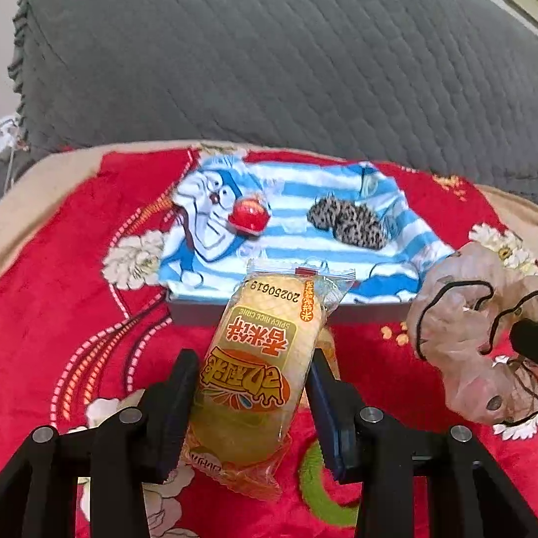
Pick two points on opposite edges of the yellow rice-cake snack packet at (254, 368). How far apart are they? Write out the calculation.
Real size ≈ 3.8 cm
Edges: (207, 352), (304, 385)
Size in the image = √((304 - 207)² + (385 - 352)²) = 102 px
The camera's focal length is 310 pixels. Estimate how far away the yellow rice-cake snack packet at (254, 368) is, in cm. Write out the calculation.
Distance from the camera = focal length × real size / size in the image = 310 × 3.8 / 102 = 11.5 cm
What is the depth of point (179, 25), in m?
0.465
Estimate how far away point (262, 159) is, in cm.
55.9
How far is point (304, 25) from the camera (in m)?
0.479
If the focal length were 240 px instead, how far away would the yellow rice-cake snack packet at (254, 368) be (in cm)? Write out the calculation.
Distance from the camera = focal length × real size / size in the image = 240 × 3.8 / 102 = 8.9 cm
